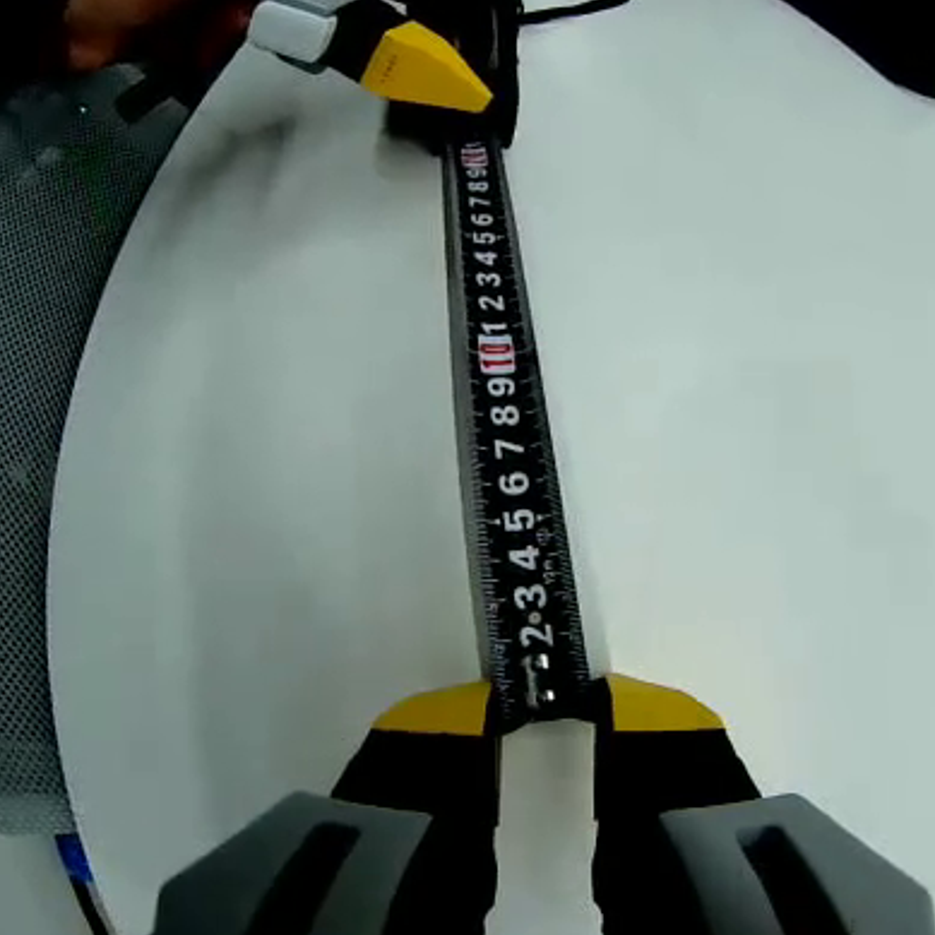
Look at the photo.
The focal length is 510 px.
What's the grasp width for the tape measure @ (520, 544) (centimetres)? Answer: Around 2.3 centimetres.
